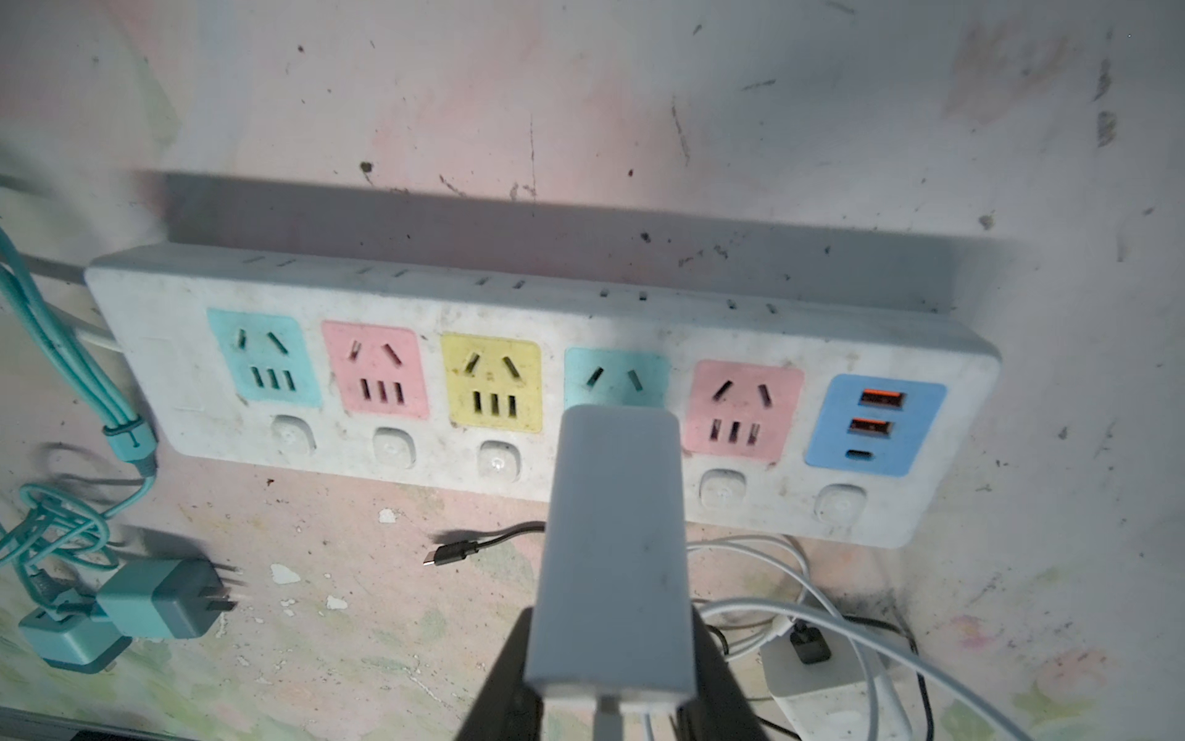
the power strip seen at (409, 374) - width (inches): 3
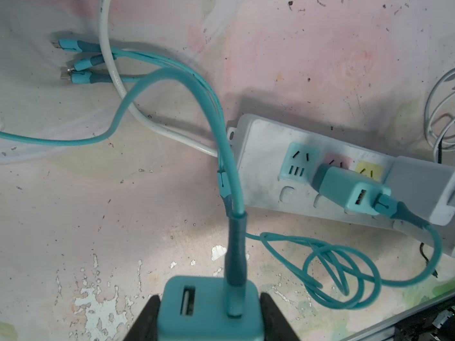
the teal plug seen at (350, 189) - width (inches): 1
